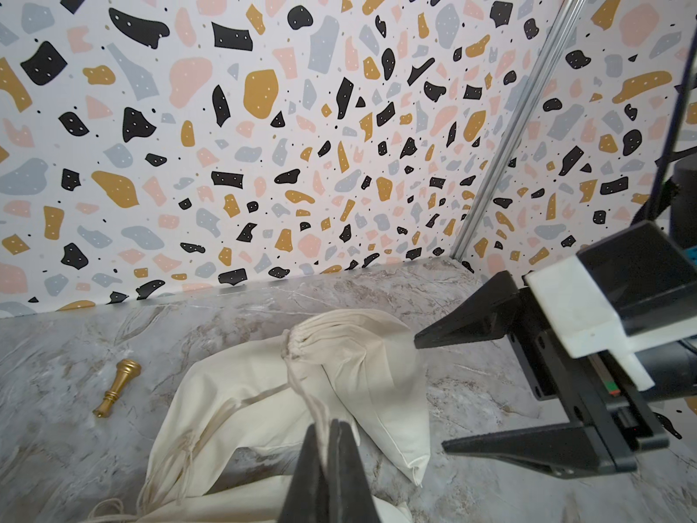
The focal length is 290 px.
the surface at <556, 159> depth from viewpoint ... 71 centimetres
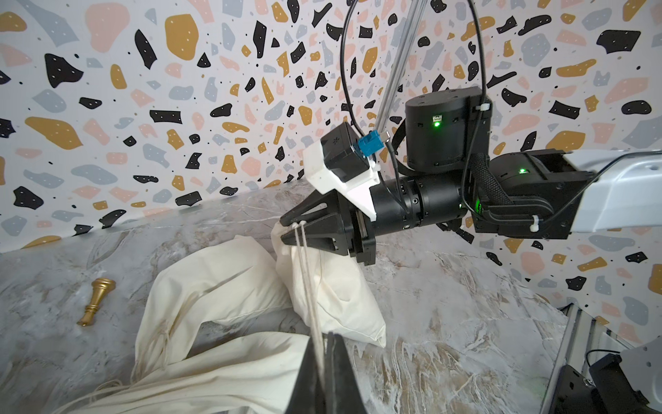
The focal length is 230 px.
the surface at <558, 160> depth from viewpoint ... 22 centimetres
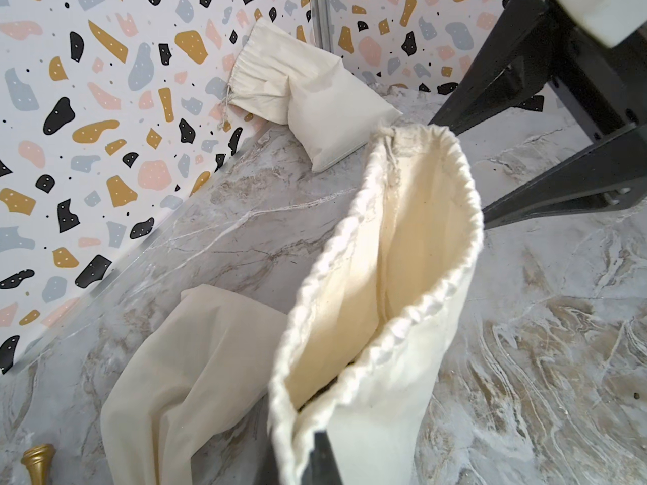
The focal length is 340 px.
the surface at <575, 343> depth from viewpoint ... 38 centimetres
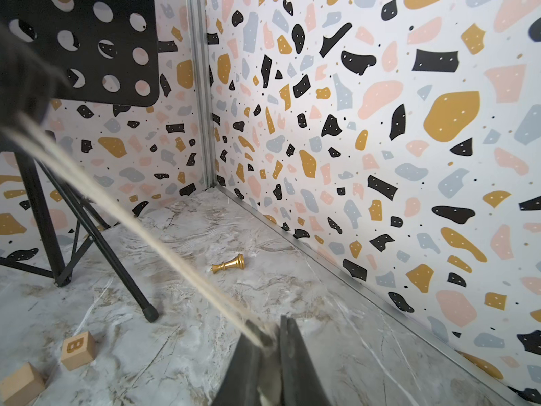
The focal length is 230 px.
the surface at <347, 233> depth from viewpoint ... 48 centimetres
